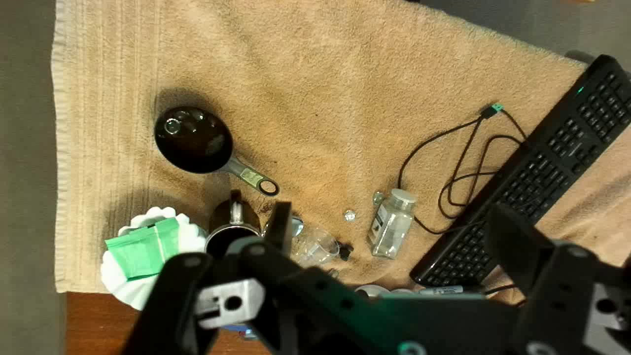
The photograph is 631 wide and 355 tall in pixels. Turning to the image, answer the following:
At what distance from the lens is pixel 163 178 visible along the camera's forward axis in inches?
18.91

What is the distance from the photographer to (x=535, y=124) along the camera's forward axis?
22.10 inches

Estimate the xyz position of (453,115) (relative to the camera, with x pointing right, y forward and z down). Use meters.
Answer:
(0.196, 0.527, -0.093)

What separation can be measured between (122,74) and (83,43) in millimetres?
48

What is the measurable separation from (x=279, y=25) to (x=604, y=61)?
0.482 meters

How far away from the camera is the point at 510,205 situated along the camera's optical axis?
596 mm

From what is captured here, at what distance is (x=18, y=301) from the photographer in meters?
1.266

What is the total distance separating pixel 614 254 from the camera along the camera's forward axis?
0.712m

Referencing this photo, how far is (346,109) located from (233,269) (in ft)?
1.326

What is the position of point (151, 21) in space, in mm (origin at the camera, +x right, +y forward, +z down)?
(-189, 409, -178)

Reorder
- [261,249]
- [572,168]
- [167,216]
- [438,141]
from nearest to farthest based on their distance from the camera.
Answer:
[261,249]
[167,216]
[438,141]
[572,168]

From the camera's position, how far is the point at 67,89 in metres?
0.416

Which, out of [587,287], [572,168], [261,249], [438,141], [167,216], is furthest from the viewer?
[572,168]

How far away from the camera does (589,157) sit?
591mm

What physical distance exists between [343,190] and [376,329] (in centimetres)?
46.6

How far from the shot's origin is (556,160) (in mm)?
579

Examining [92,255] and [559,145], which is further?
[559,145]

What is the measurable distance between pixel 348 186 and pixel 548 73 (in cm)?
33.7

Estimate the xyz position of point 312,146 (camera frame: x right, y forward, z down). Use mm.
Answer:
(-9, 503, -45)

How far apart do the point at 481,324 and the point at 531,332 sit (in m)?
0.014

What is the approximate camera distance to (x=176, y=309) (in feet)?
0.291

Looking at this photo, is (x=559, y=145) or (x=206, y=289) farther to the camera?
(x=559, y=145)

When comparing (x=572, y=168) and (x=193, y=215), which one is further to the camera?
(x=572, y=168)
